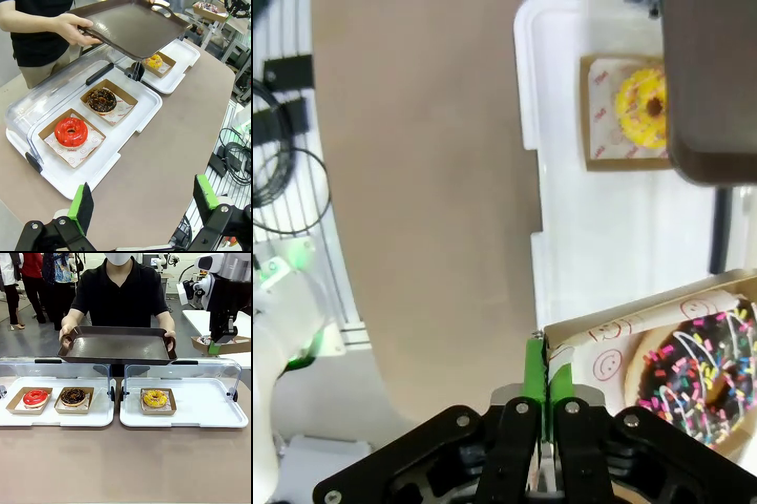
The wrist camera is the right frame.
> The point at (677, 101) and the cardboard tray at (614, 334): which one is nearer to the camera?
The cardboard tray at (614, 334), by the look of it.
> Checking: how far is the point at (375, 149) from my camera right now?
The depth is 426 mm.
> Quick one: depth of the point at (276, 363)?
470 mm or so.
